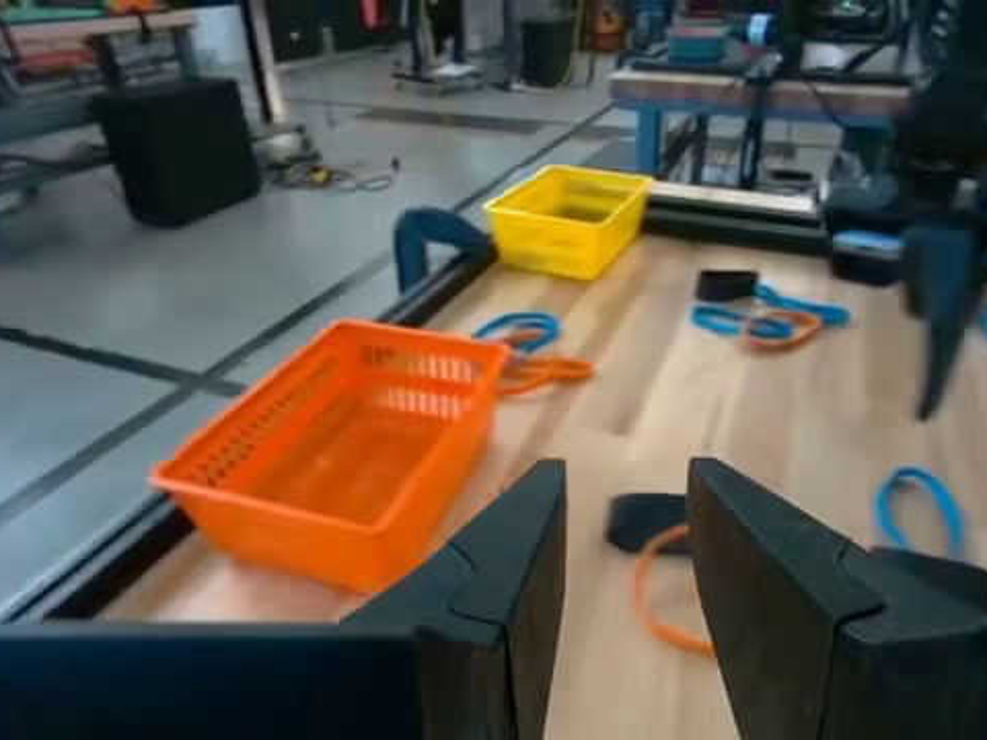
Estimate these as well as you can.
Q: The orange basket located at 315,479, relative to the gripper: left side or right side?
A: left
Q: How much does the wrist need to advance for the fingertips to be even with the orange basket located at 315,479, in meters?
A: 0.222 meters
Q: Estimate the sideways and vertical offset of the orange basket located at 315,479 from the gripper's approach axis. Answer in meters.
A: 0.151 meters to the left, then 0.120 meters down
